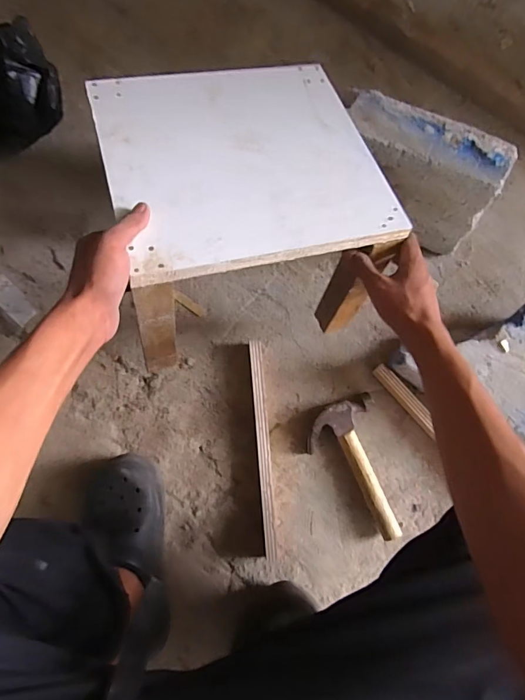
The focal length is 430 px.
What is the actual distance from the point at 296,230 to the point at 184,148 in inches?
6.12

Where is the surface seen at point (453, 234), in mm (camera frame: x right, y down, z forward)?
(290, -176, 649)

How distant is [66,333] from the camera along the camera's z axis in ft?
1.122

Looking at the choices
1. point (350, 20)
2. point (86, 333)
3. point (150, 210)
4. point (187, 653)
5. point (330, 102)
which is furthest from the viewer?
point (350, 20)

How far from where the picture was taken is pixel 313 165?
46.8 centimetres

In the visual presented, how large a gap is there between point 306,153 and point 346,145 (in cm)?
5.2

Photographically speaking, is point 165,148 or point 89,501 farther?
point 89,501

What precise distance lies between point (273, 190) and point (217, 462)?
0.419m

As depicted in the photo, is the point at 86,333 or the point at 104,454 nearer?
the point at 86,333

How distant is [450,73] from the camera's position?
0.750 meters

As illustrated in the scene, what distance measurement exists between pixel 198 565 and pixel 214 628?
0.087 meters

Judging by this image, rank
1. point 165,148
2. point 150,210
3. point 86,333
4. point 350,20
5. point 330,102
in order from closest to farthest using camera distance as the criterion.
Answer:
point 86,333 < point 150,210 < point 165,148 < point 330,102 < point 350,20

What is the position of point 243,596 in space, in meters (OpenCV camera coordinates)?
(-0.028, 0.363, 0.631)

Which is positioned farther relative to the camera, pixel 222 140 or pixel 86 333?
pixel 222 140

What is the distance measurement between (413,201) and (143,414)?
51.7 cm

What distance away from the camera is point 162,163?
17.57 inches

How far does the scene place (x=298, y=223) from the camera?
432 millimetres

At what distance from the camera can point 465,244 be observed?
73.9cm

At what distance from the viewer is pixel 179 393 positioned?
689 mm

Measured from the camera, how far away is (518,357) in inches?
24.75

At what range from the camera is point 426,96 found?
772 millimetres

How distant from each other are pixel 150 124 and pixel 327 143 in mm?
198

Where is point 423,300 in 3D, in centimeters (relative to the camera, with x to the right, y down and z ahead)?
(15.9, -4.9, 42.3)
